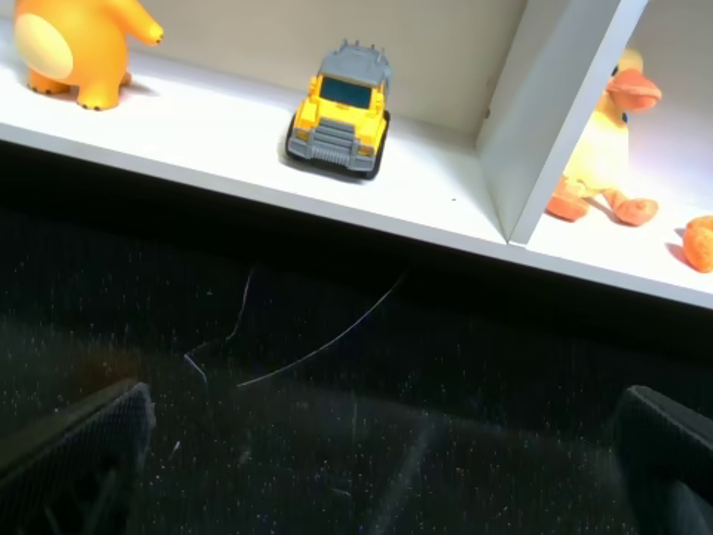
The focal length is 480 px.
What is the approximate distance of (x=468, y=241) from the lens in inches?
11.82

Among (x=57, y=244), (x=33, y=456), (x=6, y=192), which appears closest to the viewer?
(x=33, y=456)

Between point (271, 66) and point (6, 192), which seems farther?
point (271, 66)

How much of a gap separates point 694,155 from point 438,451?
1.104 ft

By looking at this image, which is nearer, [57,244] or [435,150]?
[57,244]

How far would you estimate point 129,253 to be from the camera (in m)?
0.357

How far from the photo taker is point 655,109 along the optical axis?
38.4 cm

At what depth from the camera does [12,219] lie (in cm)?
35.8

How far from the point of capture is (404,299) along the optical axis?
0.388m

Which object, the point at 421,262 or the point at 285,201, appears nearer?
the point at 285,201

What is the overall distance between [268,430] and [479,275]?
0.822 feet

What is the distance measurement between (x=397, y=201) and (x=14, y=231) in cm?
27.9

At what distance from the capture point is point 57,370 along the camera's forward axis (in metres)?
0.263

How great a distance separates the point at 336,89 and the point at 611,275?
0.686 feet

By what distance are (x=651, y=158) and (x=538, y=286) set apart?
0.142 metres

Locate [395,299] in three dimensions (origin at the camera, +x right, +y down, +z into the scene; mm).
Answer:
(32, 26, 386)

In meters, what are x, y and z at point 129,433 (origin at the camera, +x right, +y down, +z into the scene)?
(-0.043, 0.031, 0.090)

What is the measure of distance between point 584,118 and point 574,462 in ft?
0.664

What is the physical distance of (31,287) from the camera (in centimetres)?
30.8

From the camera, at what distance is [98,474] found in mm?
80

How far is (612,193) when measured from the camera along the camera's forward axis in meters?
0.367

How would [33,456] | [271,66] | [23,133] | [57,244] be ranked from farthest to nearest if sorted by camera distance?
[271,66], [57,244], [23,133], [33,456]

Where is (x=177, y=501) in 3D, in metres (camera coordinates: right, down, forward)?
(-0.083, 0.109, 0.222)
